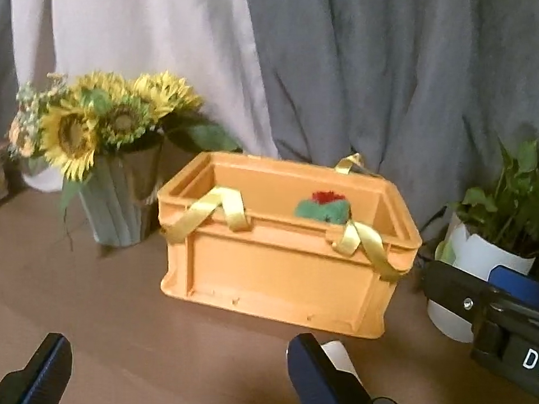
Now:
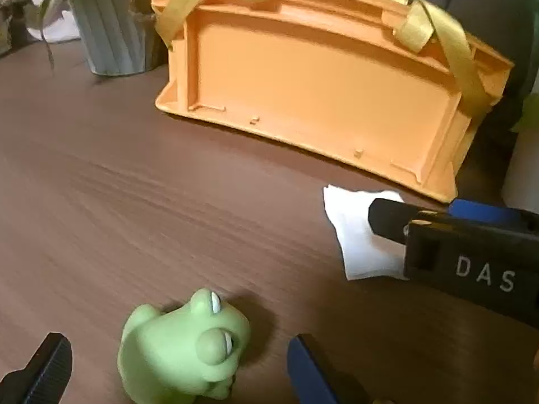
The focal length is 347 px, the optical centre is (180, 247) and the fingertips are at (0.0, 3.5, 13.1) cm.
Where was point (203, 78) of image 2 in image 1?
[198, 270]
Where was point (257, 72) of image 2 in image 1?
[237, 269]
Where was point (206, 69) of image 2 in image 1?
[199, 264]
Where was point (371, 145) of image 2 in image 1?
[318, 310]
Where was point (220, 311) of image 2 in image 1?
out of view
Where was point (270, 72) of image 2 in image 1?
[246, 269]
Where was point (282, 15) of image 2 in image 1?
[256, 233]
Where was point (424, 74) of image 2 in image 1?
[354, 264]
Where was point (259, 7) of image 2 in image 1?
[240, 229]
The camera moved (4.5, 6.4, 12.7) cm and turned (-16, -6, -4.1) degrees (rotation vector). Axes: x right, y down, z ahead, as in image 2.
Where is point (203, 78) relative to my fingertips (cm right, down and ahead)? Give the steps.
Same point in image 1: (198, 270)
Lens distortion: too large to triangulate
Depth by eye ≈ 27.4 cm
Right of the camera ≈ 2.0 cm
Down from the camera ≈ -14.6 cm
Offset = (right, down, depth) − fingertips = (2.0, -14.6, 27.4) − (0.0, 3.5, 13.1) = (2.0, -18.1, 14.3) cm
Between the fingers? no
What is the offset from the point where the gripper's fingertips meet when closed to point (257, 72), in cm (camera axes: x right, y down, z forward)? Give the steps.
Same point in image 1: (237, 269)
Lens distortion: too large to triangulate
Depth by eye ≈ 24.7 cm
Right of the camera ≈ 6.2 cm
Down from the camera ≈ -14.0 cm
Offset = (right, down, depth) − fingertips = (6.2, -14.0, 24.7) − (0.0, 3.5, 13.1) = (6.2, -17.5, 11.6) cm
Between the fingers? no
